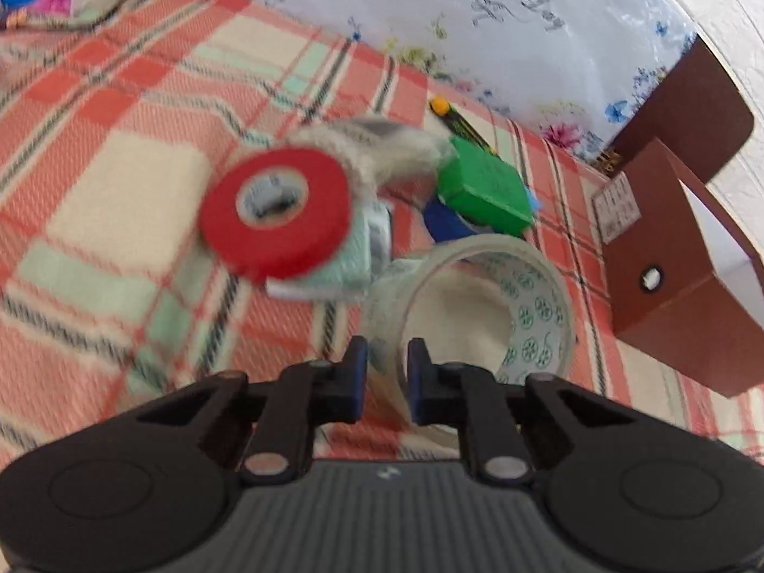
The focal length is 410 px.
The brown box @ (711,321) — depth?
The brown box @ (711,321) has a depth from the camera of 24.6 cm.
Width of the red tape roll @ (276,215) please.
Width-wise, the red tape roll @ (276,215) comes in at 6.8 cm.
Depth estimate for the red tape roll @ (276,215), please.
From the lens, the red tape roll @ (276,215) is about 17.5 cm away.
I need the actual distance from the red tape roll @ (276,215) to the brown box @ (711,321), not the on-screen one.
The distance from the red tape roll @ (276,215) to the brown box @ (711,321) is 32.8 cm.
